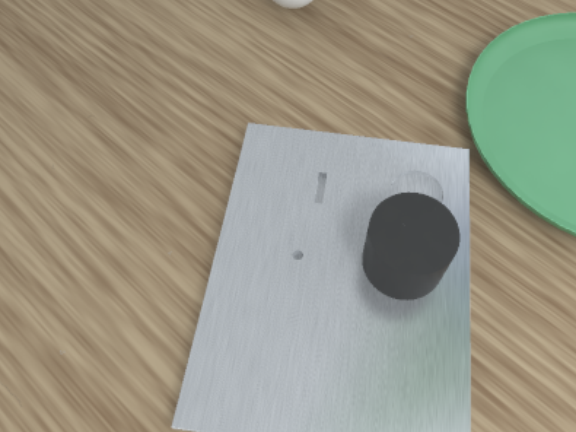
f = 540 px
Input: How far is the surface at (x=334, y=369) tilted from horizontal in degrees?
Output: 0°
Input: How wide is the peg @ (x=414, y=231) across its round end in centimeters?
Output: 5 cm
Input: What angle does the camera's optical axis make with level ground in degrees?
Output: 62°
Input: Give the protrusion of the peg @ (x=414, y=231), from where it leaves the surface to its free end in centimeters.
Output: 4 cm
